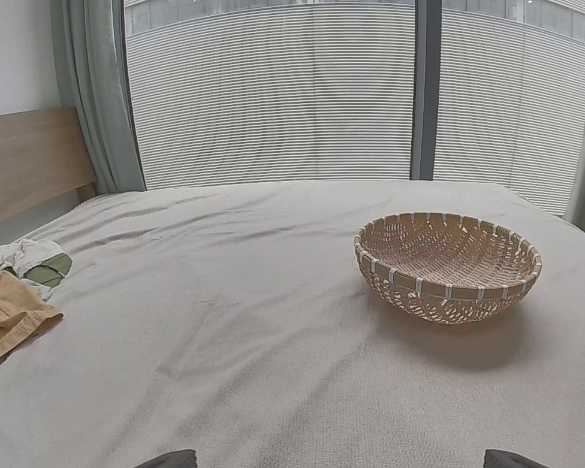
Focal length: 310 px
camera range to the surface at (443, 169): 1.361 meters
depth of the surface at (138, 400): 0.296 meters
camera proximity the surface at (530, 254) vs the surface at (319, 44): the surface at (530, 254)
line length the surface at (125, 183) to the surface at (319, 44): 1.129 meters
